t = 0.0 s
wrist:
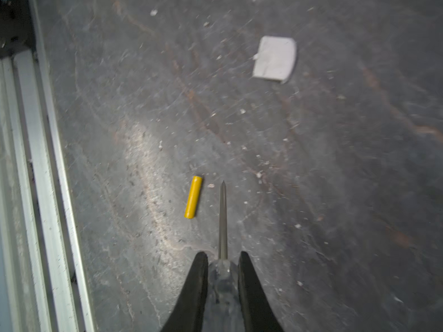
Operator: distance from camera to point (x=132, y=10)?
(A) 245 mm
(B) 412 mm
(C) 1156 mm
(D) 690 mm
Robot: (A) 245 mm
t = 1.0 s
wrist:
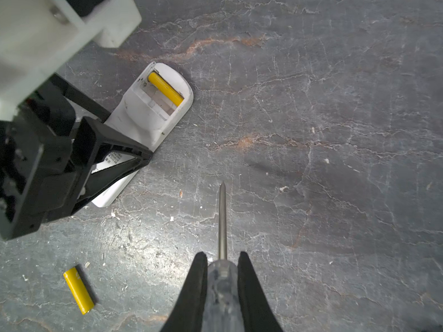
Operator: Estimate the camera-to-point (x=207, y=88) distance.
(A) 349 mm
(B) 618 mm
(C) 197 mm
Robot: (C) 197 mm
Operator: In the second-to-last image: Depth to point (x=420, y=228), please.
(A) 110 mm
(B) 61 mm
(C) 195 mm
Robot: (C) 195 mm
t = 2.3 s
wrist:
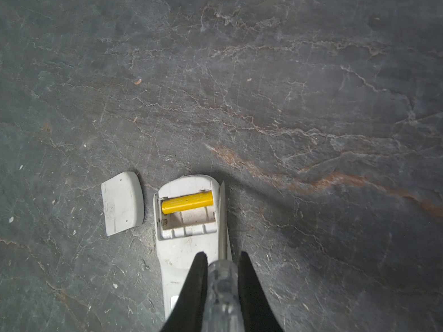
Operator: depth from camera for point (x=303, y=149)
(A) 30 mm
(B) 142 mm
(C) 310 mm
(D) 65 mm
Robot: (B) 142 mm
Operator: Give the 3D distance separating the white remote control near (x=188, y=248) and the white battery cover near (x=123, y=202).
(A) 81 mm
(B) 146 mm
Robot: (A) 81 mm
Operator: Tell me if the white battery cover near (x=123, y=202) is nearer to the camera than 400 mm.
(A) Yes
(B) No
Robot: (A) Yes
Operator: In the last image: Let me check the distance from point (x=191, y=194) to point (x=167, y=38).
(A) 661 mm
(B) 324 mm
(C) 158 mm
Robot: (C) 158 mm
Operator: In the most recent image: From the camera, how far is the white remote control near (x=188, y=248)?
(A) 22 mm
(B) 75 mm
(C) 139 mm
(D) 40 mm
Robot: (C) 139 mm
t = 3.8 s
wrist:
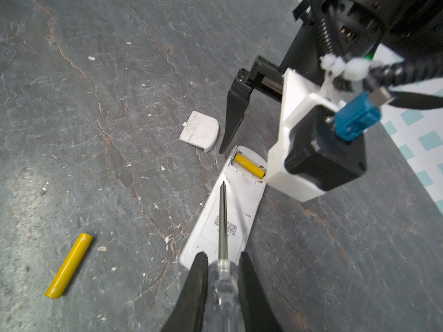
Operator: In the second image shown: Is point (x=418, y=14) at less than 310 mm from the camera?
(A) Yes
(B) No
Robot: (A) Yes
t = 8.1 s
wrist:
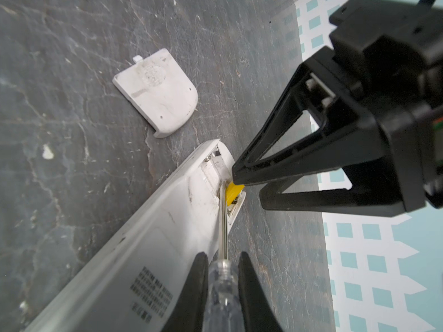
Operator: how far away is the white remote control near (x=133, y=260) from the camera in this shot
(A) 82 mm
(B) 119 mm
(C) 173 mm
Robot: (A) 82 mm
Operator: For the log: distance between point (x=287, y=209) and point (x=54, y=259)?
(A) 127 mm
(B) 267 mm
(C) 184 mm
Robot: (A) 127 mm
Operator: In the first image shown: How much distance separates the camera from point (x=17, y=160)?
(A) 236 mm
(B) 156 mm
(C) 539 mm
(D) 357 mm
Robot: (A) 236 mm
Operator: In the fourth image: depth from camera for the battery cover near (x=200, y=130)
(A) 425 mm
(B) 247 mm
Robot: (B) 247 mm
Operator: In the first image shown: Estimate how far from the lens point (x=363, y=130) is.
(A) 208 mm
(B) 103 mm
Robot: (A) 208 mm
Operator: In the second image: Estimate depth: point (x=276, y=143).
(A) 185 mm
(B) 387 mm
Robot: (A) 185 mm
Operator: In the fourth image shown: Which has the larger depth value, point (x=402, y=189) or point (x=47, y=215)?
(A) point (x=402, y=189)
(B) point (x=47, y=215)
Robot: (A) point (x=402, y=189)
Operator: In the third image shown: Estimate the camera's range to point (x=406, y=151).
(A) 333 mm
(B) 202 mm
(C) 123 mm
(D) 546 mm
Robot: (C) 123 mm
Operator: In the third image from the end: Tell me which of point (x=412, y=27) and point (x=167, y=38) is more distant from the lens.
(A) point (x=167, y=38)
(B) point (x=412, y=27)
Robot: (A) point (x=167, y=38)
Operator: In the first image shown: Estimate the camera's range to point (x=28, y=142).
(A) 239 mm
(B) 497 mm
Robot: (A) 239 mm
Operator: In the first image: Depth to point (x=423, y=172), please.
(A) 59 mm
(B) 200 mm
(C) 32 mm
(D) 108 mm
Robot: (B) 200 mm
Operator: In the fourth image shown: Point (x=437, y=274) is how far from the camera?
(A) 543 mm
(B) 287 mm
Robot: (B) 287 mm
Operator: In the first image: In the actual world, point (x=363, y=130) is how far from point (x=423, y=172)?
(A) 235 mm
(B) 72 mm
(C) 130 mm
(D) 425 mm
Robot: (B) 72 mm
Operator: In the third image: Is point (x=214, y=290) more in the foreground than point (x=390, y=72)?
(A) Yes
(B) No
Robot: (A) Yes
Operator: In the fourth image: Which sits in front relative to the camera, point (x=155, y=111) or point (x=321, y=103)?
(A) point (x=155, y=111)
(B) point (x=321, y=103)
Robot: (B) point (x=321, y=103)
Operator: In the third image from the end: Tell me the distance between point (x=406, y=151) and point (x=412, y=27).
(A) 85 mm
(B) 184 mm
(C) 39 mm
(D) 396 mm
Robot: (A) 85 mm
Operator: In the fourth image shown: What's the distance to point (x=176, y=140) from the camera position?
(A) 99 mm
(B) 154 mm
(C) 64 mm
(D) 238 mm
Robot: (D) 238 mm
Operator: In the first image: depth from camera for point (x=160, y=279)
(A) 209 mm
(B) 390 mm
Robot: (A) 209 mm
